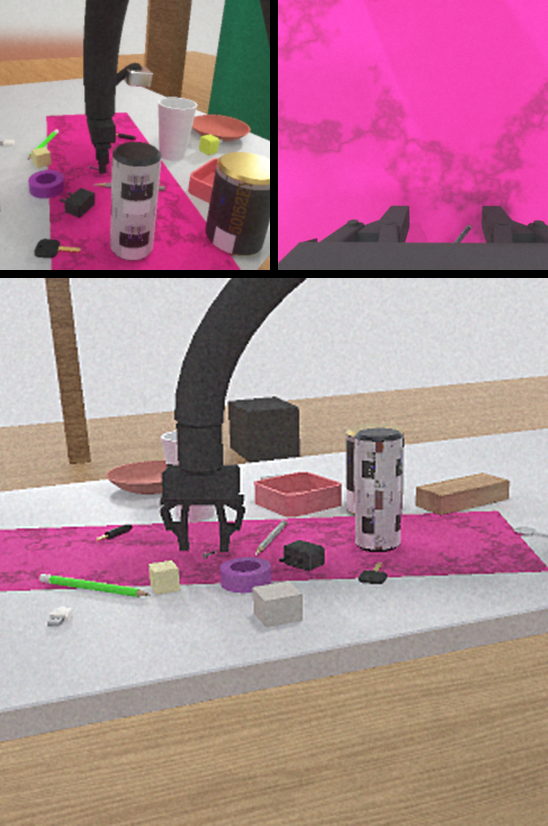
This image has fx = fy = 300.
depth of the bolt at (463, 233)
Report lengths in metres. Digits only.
0.153
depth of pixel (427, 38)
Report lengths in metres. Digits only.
0.151
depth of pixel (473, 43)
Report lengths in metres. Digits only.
0.148
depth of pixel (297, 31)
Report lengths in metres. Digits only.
0.160
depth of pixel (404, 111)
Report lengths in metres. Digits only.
0.156
